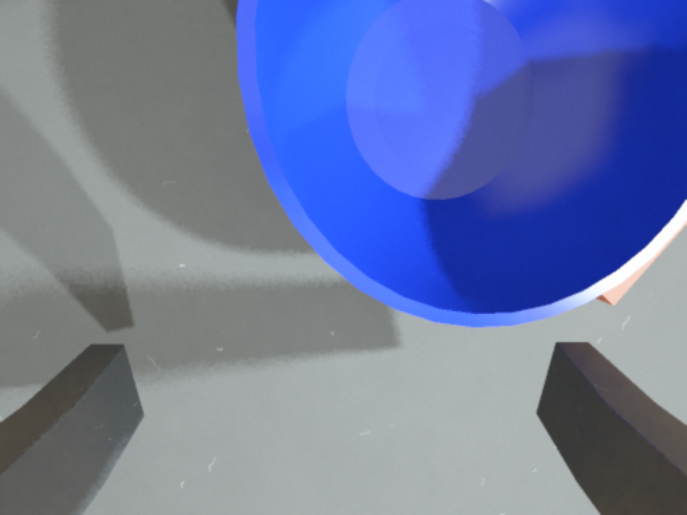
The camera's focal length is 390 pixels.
> Tell me the sideways distance I'd have to cover to line up with the bowl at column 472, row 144.
A) left 3.9 centimeters
B) right 3.9 centimeters
B
> What lateral offset separates point column 148, row 117 from the gripper's fingertips?
A) right 5.0 centimeters
B) left 5.0 centimeters
B
> In gripper coordinates, how is point column 20, row 124 offset from the fingertips?
A) left 8.0 centimeters / down 5.9 centimeters / forward 2.7 centimeters
B) right 8.0 centimeters / up 5.9 centimeters / forward 2.7 centimeters
C) left 8.0 centimeters / up 5.9 centimeters / forward 2.7 centimeters
D) right 8.0 centimeters / down 5.9 centimeters / forward 2.7 centimeters
C
> Can you confirm point column 540, row 118 lies to the right of the end effector?
A) Yes
B) No
A
> How far ahead of your fingertips is the bowl, counting only the way the gripper faces?
A) 4.0 centimeters
B) 8.6 centimeters
A
> Does the TCP fall short of point column 540, row 118 after 10 centimeters along its heading?
A) Yes
B) No
B
> wrist view, how much up or down to line the jaws with the bowl?
A) up 5.2 centimeters
B) down 5.2 centimeters
A
